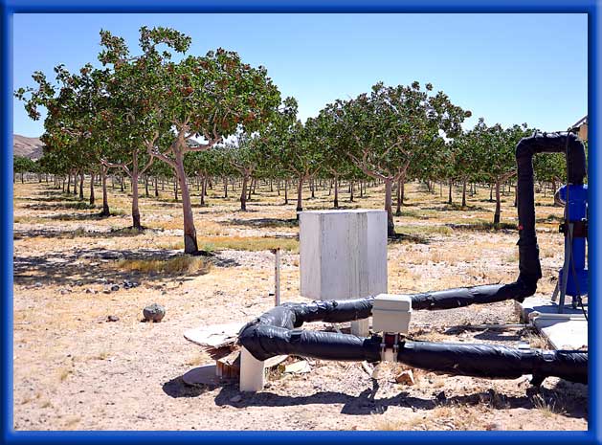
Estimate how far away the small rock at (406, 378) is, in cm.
740.6
